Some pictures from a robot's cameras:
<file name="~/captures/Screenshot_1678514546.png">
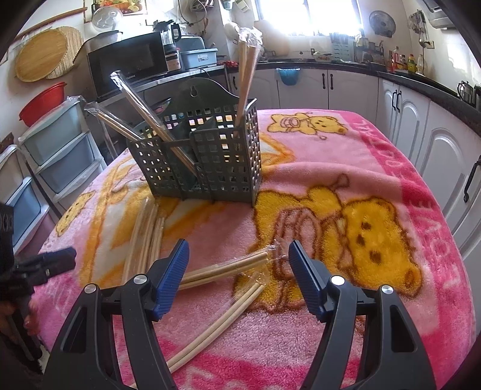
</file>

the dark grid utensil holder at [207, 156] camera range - 20 cm
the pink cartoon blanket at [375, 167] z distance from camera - 25 cm
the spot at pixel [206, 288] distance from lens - 16 cm
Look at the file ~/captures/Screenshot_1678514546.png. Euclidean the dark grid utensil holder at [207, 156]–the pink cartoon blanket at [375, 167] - 27 cm
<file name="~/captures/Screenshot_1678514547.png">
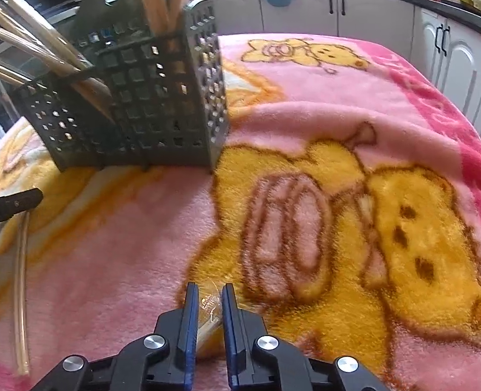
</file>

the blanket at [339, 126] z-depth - 21 cm
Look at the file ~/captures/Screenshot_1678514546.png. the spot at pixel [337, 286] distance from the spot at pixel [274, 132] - 39 cm
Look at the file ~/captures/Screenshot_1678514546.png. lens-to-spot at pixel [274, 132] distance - 40 cm
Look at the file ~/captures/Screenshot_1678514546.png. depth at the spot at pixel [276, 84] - 124 cm
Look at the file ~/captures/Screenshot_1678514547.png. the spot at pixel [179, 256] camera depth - 14 cm
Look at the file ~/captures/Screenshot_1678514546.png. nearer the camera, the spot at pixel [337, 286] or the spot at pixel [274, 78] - the spot at pixel [337, 286]
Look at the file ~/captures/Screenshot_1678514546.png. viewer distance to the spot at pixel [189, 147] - 21 cm
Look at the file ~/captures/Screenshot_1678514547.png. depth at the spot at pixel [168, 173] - 20 cm
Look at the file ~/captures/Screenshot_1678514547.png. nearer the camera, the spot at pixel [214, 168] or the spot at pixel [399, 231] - the spot at pixel [399, 231]
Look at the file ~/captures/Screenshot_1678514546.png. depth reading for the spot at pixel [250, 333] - 12 cm
